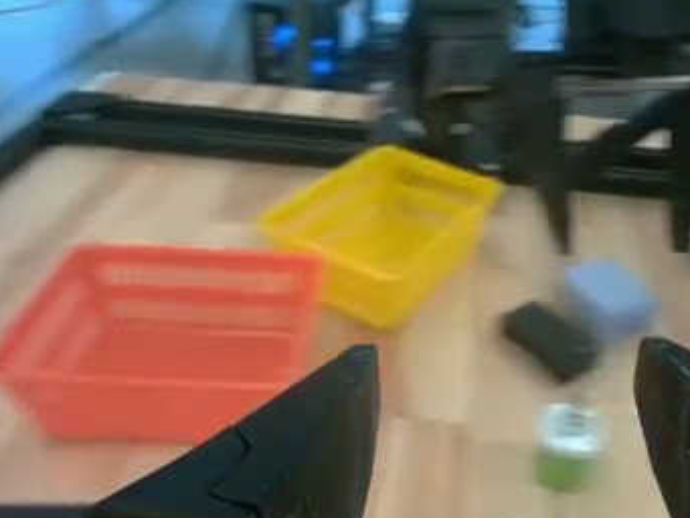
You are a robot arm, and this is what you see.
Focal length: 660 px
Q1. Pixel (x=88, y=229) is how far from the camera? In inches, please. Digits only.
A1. 21.6

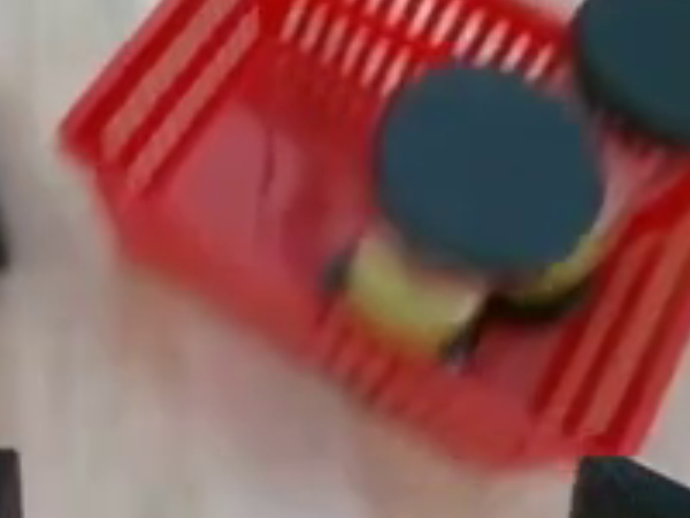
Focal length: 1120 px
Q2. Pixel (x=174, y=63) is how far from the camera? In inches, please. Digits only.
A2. 12.0

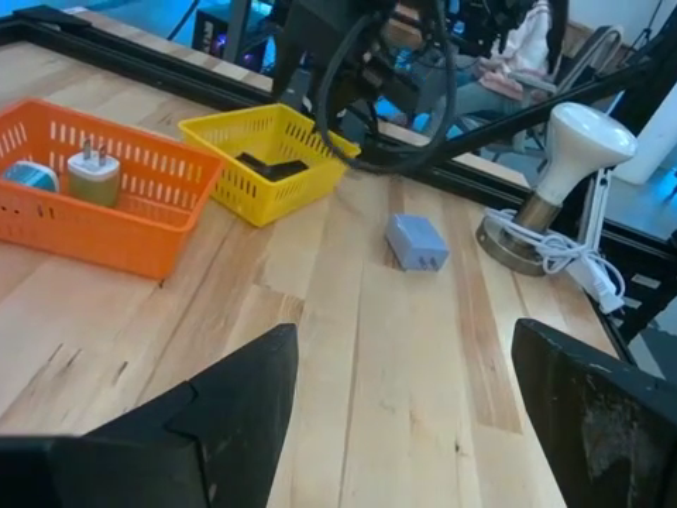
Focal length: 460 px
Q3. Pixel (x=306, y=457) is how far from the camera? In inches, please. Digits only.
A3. 10.3

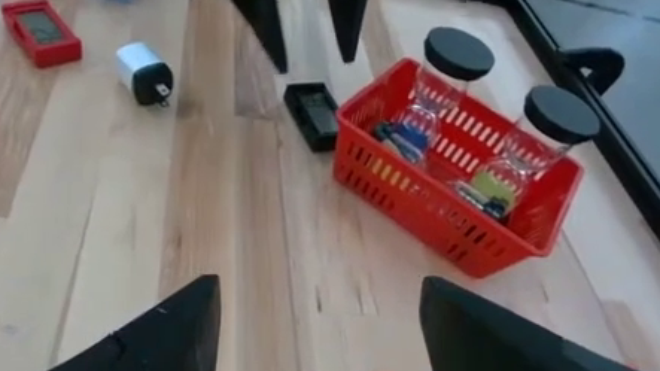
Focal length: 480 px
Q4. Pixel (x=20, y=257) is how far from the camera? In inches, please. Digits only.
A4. 9.5

